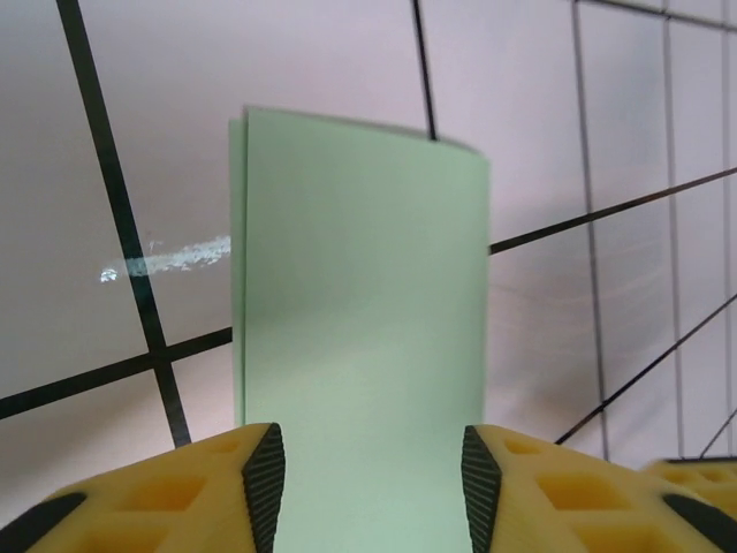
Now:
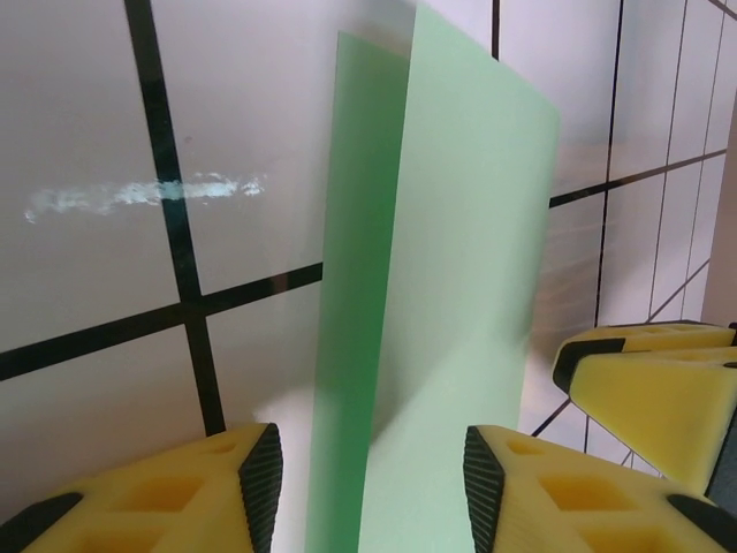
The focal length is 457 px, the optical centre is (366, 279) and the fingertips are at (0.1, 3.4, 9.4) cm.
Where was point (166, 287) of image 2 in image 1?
[136, 340]
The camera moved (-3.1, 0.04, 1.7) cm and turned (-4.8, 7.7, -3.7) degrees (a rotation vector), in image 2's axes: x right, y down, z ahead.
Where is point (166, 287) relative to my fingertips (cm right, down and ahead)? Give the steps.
Same point in image 1: (136, 340)
Lens distortion: small
Corrected for the turn = (136, 340) rotated by (4.8, -7.7, 3.7) degrees = (52, 287)
Shift in x = 52 - 166 = -114 px
Pixels from centre = 52 - 366 = -314 px
Depth = (focal length * move right - pixels from centre * move ahead) / shift = (457 * (-3.1) - (-314) * 1.7) / (-114) = (-1416.7 - (-533.8)) / (-114) = -882.9 / (-114) = 7.7 cm
Right of the camera = (x - centre x) * depth / focal length = (166 - 366) * 7.7 / 457 = -3.4 cm
Down from the camera = (y - centre y) * depth / focal length = (287 - 279) * 7.7 / 457 = 0.1 cm
From the fingertips = (right, down, depth) - fingertips = (-3.4, 0.1, 7.7) - (0.1, 3.4, 9.4) = (-3.5, -3.3, -1.7) cm
If I closed now, would that point be between the fingertips? no
